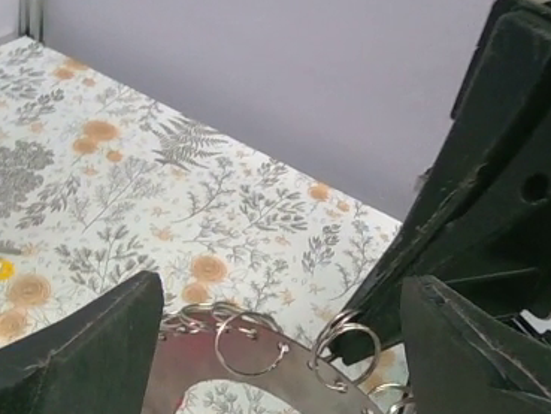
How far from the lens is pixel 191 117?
0.91 metres

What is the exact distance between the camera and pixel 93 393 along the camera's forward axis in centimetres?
9.9

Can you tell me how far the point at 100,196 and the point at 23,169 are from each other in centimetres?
9.4

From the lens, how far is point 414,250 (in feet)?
0.60

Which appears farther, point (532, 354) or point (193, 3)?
point (193, 3)

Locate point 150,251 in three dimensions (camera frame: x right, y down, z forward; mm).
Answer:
(-136, 49, 635)

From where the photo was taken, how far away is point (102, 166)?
0.72m

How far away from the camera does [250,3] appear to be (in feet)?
2.57

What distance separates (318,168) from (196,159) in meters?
0.19

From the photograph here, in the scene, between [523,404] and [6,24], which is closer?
[523,404]

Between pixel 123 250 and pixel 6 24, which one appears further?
pixel 6 24

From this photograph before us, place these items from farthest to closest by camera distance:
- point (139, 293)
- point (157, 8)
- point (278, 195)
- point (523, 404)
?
point (157, 8)
point (278, 195)
point (139, 293)
point (523, 404)

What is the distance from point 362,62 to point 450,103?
127 mm

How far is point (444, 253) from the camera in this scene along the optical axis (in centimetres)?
17.9

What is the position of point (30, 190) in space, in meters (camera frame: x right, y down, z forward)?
(-0.273, -0.018, 0.655)

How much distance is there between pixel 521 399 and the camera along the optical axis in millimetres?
75

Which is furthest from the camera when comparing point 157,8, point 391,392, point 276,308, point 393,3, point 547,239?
point 157,8

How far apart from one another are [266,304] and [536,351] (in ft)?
1.77

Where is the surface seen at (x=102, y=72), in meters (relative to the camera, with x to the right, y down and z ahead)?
(-0.276, -0.214, 0.937)

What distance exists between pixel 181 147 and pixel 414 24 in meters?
0.34

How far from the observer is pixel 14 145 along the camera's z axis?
0.70 meters

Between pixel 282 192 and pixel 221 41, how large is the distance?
9.32 inches

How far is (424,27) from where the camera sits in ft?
2.34
